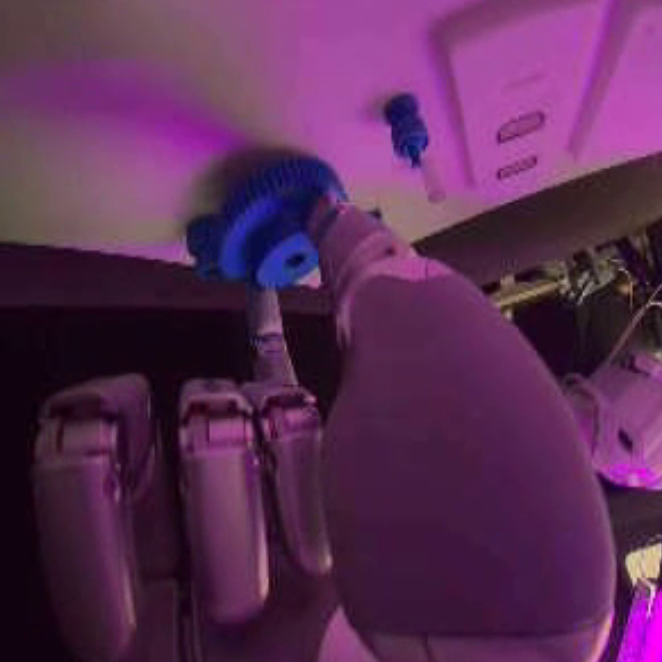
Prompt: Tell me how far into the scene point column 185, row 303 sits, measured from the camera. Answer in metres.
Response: Point column 185, row 303 appears at a camera distance of 0.276 metres.

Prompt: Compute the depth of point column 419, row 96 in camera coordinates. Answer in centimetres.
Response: From the viewpoint of this photo, point column 419, row 96 is 10.0 centimetres away.

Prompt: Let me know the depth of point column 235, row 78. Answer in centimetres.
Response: Relative to the camera, point column 235, row 78 sits at a depth of 7.7 centimetres.

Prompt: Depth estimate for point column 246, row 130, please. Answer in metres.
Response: The range from the camera to point column 246, row 130 is 0.099 metres.

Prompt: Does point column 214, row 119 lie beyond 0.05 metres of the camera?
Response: Yep.

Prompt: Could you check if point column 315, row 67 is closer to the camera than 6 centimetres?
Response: Nope.

